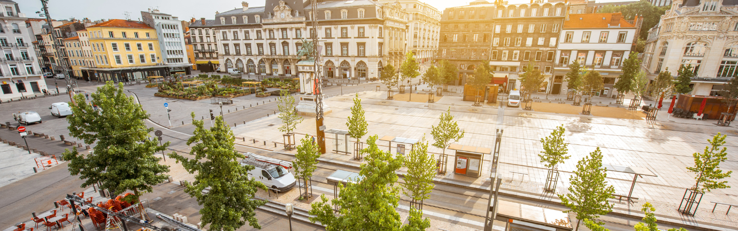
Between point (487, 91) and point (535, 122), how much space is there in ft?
34.7

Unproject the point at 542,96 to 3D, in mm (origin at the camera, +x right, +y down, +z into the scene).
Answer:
(27610, -3099, 45406)

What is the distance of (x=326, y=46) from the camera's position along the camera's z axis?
64.8 meters

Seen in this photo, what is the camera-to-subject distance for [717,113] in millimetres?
29906

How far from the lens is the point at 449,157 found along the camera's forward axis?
66.9ft

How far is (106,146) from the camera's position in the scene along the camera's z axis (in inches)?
467

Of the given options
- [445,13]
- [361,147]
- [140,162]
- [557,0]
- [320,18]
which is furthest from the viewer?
[320,18]

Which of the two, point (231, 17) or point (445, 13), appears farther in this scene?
point (231, 17)

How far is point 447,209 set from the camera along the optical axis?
14.4m

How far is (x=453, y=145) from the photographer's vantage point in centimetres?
1825

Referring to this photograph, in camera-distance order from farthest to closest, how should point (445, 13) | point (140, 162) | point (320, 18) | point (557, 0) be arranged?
point (320, 18), point (445, 13), point (557, 0), point (140, 162)

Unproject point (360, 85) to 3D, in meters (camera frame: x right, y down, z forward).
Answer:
(-1.66, -5.82, 55.84)

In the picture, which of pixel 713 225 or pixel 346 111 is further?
pixel 346 111

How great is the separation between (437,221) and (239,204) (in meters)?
8.69

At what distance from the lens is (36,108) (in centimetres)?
3747

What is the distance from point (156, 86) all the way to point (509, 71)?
66.2 m

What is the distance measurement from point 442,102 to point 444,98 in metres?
3.37

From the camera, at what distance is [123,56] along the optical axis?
6153 cm

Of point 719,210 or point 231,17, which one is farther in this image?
point 231,17

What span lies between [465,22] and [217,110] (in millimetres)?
42208

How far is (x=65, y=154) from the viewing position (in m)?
11.2

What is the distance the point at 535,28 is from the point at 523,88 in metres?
9.91

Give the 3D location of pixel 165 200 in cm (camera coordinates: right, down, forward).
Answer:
(-1093, 458, 1534)
